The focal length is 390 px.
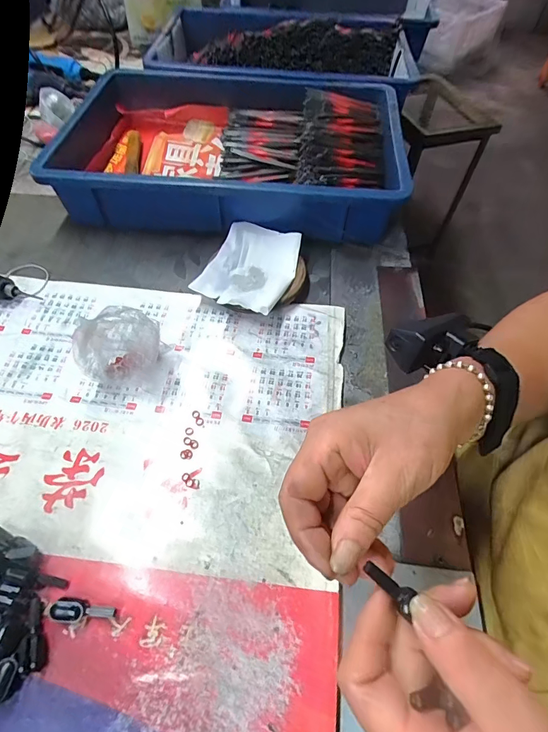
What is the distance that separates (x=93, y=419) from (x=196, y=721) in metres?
0.237

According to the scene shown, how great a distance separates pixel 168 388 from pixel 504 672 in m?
0.312

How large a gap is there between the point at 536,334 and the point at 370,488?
20.0 cm

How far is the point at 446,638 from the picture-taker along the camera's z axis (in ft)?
0.538

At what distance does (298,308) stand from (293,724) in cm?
34.3

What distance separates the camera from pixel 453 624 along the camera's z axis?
167 millimetres

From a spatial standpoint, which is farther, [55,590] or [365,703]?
[55,590]

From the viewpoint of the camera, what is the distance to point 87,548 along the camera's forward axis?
30.0cm

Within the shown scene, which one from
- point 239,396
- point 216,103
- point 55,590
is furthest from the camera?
point 216,103

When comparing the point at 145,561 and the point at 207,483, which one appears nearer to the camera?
the point at 145,561

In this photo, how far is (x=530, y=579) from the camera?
0.822 ft

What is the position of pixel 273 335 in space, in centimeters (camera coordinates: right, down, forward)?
(0.0, -3.2, 41.2)

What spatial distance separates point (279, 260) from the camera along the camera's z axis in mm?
458

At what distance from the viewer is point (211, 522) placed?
308 mm

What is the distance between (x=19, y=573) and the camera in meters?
0.276

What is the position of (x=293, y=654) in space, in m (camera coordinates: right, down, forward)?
(0.013, 0.194, 0.263)

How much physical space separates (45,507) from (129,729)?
0.162 m

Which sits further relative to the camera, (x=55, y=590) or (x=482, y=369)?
(x=55, y=590)

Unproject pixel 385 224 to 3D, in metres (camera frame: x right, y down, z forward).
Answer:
(0.129, -0.164, 0.453)

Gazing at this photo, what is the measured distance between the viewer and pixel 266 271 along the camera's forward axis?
45.6cm

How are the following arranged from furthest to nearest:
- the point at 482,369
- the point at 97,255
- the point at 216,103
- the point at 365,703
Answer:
the point at 216,103 > the point at 97,255 > the point at 482,369 > the point at 365,703

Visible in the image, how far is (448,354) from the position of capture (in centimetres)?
27.9

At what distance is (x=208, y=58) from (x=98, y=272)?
0.605m
